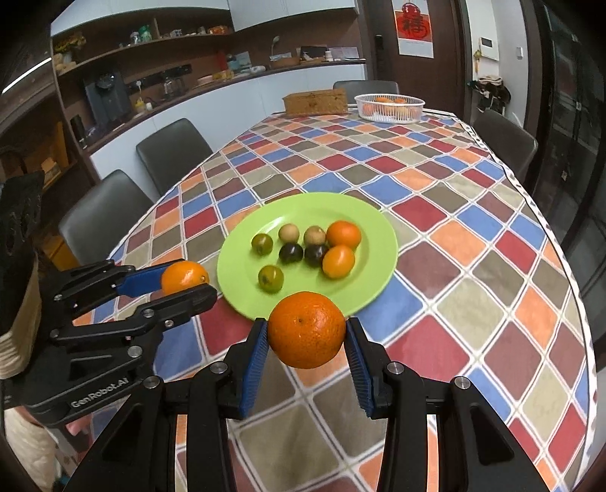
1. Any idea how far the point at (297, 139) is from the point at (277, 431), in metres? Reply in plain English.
The real-world distance between the point at (297, 139) and the point at (277, 431) is approximately 0.671 m.
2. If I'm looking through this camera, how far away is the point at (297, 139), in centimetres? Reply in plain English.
The point at (297, 139) appears at a camera distance of 61.2 cm.
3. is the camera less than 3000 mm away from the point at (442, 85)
Yes.
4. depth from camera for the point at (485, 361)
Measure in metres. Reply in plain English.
The depth of the point at (485, 361) is 0.162 m.
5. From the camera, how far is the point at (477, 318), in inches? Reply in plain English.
Along the camera's viewing axis, the point at (477, 318) is 7.6 in out.
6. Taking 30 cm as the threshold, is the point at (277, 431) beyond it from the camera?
No.
